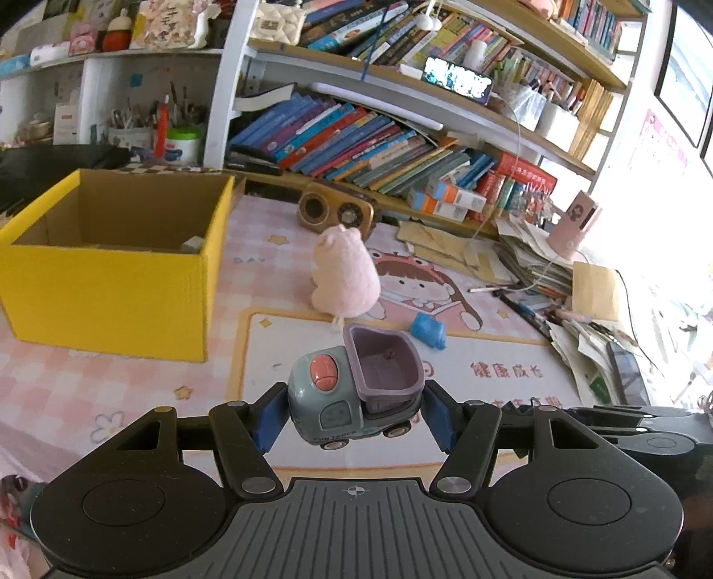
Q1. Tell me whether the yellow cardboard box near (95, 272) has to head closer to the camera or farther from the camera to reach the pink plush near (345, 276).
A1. farther

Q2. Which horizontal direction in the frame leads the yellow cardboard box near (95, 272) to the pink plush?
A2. right

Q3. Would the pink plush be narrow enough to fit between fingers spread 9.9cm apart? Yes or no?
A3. Yes

